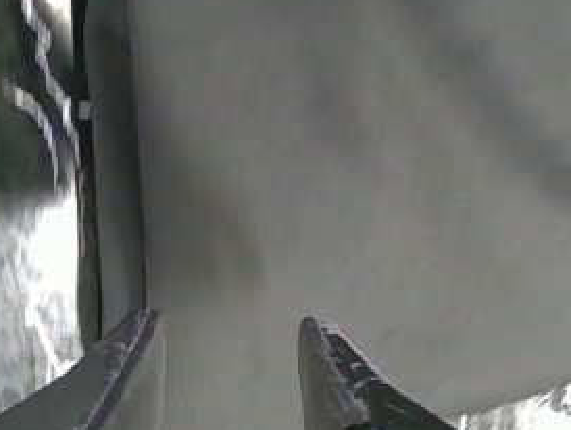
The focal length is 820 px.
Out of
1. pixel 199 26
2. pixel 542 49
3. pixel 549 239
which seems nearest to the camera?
pixel 199 26

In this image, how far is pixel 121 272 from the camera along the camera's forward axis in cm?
18.2

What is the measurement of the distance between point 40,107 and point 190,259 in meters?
0.045

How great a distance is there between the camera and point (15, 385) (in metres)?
0.182

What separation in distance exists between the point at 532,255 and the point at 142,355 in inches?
4.87

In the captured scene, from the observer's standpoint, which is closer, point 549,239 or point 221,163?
point 221,163

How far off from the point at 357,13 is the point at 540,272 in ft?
0.303

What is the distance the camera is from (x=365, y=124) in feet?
0.588

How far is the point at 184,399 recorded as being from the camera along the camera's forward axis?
195 millimetres

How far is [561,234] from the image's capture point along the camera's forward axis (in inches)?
8.61

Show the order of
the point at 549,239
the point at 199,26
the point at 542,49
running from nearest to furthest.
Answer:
the point at 199,26
the point at 542,49
the point at 549,239

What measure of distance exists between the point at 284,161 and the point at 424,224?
42mm

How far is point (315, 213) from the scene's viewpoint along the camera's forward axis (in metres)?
0.181

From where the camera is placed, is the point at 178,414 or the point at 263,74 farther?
the point at 178,414

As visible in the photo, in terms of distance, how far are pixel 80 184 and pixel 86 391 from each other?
0.247 ft

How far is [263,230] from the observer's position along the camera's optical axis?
0.578 feet

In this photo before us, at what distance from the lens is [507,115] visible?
0.195m

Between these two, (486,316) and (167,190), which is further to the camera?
(486,316)

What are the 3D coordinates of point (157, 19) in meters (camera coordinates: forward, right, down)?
(0.161, -0.026, -0.039)

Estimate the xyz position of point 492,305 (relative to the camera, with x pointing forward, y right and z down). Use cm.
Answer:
(21.8, 5.5, 2.4)

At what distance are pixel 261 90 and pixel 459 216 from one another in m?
0.062

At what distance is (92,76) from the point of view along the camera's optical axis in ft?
0.529

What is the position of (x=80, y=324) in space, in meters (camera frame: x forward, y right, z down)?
(0.183, -0.047, 0.025)
